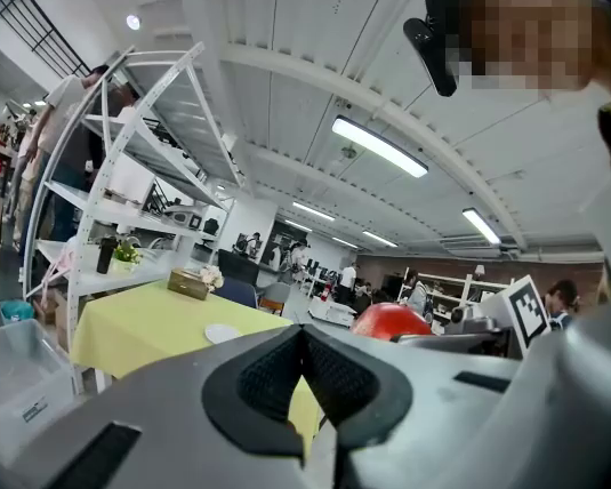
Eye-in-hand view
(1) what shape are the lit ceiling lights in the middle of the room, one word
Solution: rectangular
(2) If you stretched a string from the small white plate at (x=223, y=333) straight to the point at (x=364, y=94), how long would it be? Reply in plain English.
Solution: That's roughly 2.09 meters.
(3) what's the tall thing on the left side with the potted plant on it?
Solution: white metal shelving unit
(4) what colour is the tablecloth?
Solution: pale yellow
